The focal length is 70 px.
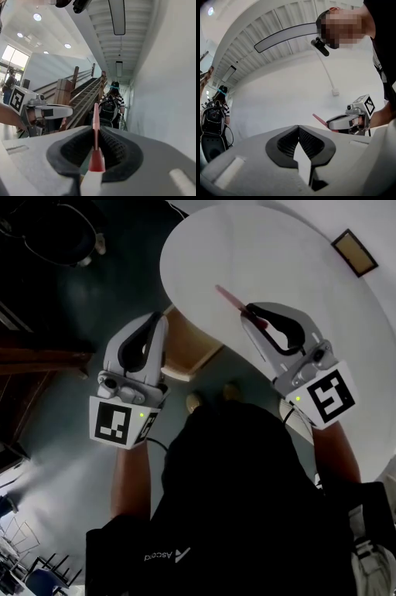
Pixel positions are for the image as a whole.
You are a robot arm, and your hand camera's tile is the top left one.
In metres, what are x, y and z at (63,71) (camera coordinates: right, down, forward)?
(-1.493, -1.136, 2.842)

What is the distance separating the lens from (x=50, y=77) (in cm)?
225.1

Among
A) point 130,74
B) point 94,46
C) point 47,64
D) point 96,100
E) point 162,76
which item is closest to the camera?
point 162,76

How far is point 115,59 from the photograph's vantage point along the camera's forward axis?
2435mm

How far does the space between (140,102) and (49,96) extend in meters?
2.867

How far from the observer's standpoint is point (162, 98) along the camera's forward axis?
0.772 meters

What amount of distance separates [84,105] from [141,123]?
1.400 meters

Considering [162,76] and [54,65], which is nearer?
[162,76]

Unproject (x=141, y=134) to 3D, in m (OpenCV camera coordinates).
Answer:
(0.914, 0.789, 1.373)

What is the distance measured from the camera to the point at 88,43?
1572 mm

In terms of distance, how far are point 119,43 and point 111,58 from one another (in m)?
0.811

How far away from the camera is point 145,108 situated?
1366mm

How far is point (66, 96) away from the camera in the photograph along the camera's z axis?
0.984m

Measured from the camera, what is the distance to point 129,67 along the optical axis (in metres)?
2.894

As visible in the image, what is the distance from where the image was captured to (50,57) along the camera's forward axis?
2036mm

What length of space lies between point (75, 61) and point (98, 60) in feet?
6.226

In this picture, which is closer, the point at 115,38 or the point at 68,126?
the point at 68,126
